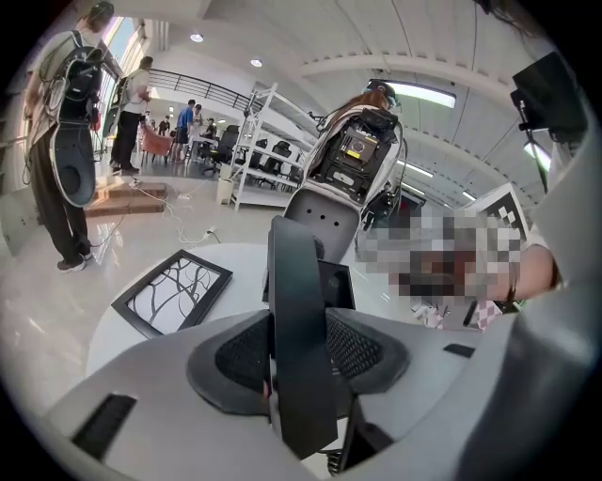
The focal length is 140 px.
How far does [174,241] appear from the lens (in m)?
1.066

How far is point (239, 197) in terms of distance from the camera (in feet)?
6.876

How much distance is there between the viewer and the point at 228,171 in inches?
81.84

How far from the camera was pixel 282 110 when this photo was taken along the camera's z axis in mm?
1928

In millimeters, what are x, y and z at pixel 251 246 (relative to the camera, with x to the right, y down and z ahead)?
(-107, 10, 331)

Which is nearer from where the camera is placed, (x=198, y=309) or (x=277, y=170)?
(x=198, y=309)

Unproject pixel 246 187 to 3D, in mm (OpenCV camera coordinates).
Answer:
(-1043, -1161, 2789)

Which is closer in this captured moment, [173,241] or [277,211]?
[173,241]

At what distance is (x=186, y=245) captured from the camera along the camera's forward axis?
1100 millimetres

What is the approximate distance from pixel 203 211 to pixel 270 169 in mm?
1817

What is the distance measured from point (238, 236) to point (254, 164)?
7.900 feet

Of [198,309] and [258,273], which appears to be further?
[258,273]

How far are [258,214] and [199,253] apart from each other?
2.216 m

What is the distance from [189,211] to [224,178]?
0.864m

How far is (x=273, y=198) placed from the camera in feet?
9.345

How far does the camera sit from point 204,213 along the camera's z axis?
167.8 cm

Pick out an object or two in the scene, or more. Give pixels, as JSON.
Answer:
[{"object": "handset", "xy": [300, 349]}]

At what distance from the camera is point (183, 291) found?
162mm
